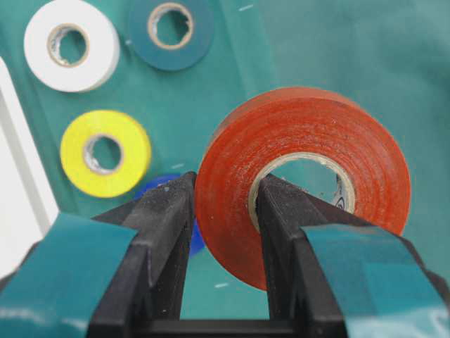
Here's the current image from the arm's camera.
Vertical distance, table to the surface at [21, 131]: 24 millimetres.
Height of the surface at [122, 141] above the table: 18 millimetres.
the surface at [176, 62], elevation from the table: 19 millimetres.
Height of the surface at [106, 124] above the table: 18 millimetres.
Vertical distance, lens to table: 403 millimetres.
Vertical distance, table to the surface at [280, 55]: 0 millimetres.
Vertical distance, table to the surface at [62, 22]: 16 millimetres.
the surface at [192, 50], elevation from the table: 20 millimetres.
